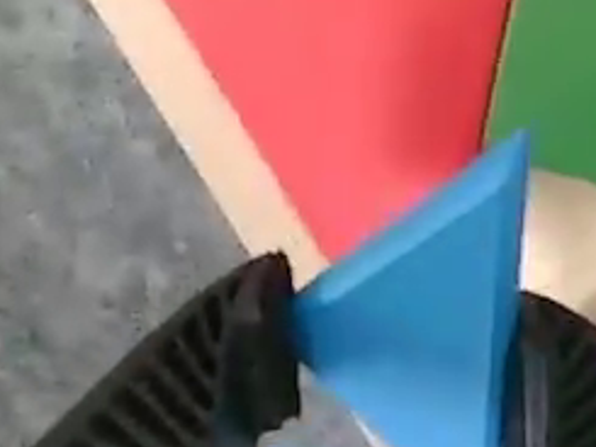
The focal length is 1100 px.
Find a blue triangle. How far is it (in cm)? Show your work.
Location: (426, 336)
Edges: (296, 321), (517, 335)
Apparent size = √((517 − 296)² + (335 − 321)²) = 221 px
Actual size ≈ 2.5 cm
Distance = focal length × actual size / apparent size = 1100 × 2.5 / 221 = 12.4 cm
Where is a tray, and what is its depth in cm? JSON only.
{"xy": [159, 40], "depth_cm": 18.1}
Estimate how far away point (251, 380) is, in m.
0.113
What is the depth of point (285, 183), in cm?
17.9
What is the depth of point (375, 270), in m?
0.119
